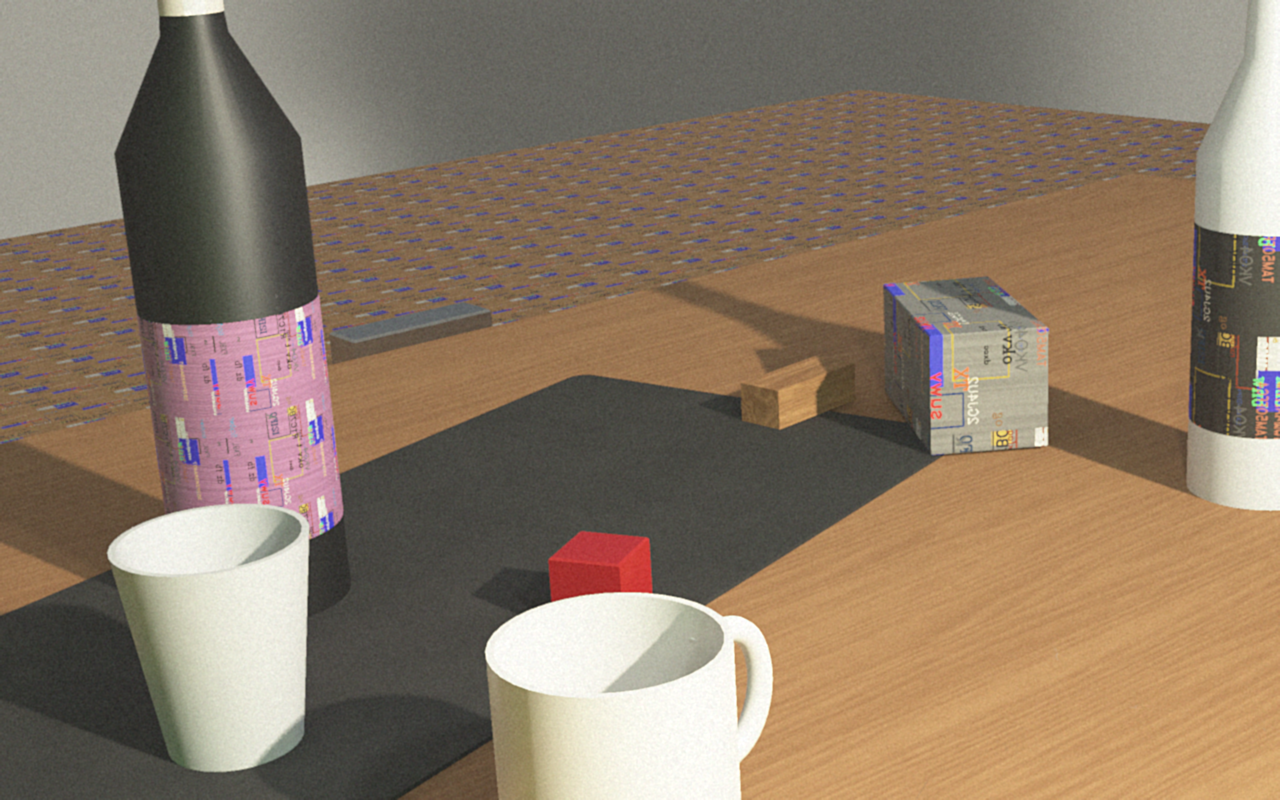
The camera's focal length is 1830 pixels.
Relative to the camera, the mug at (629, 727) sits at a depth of 61.7 centimetres.
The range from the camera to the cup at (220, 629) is 73.7 centimetres.
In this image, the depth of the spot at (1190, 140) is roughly 562.4 centimetres.
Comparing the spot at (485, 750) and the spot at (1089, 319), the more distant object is the spot at (1089, 319).
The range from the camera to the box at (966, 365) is 107.7 centimetres.
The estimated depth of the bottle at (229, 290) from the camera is 85.7 centimetres.
